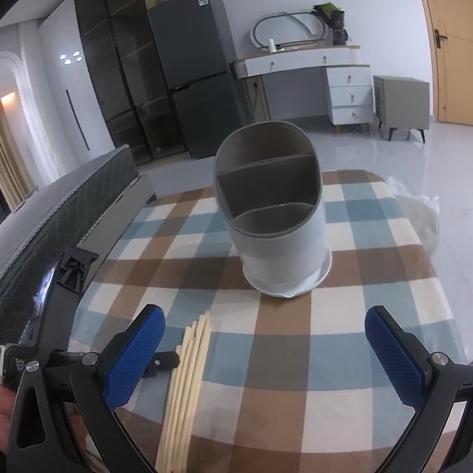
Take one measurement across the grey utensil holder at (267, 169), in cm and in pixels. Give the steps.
Real size ≈ 18.2 cm
Edge pixels: (263, 122), (277, 285)
Size in pixels = sqrt((277 - 263)^2 + (285 - 122)^2) = 164 px
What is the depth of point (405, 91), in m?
1.19
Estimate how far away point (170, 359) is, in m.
0.22
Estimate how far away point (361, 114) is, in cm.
155.0
